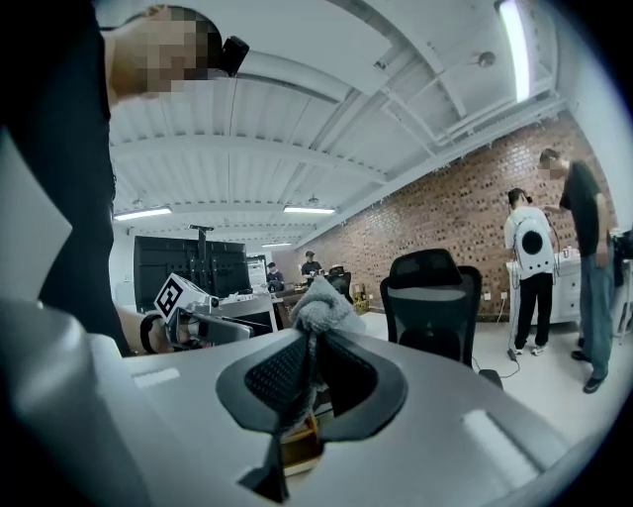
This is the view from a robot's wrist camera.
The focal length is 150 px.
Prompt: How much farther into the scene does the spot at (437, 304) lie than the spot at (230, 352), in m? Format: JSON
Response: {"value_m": 0.50}

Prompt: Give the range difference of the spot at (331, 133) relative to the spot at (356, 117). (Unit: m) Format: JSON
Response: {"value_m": 0.22}

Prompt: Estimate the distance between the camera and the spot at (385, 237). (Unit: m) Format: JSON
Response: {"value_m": 2.88}

